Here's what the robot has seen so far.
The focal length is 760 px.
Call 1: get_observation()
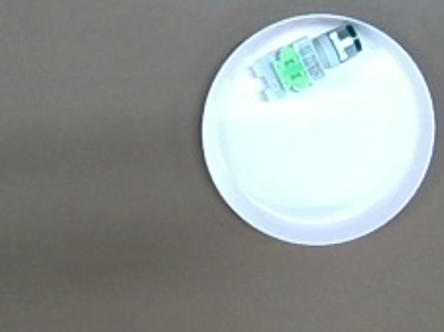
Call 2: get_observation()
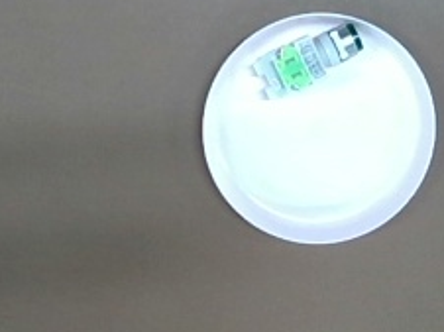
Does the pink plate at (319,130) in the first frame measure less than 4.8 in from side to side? no
